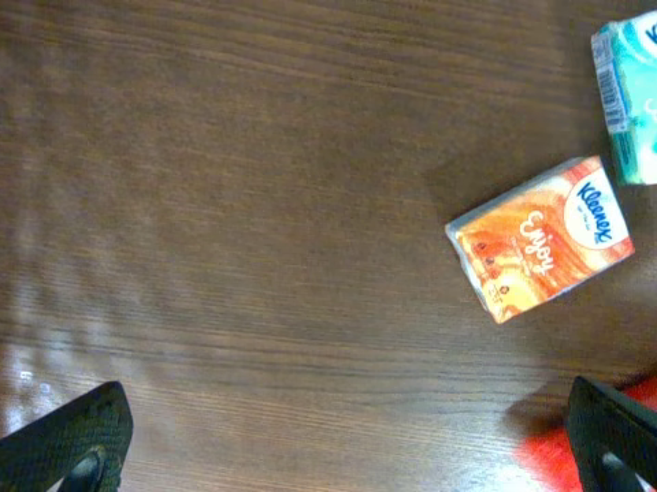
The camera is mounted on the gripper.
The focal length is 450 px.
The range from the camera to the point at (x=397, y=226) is 233 mm.
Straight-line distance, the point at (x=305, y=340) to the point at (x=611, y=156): 188 mm.
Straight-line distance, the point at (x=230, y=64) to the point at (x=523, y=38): 147 mm.
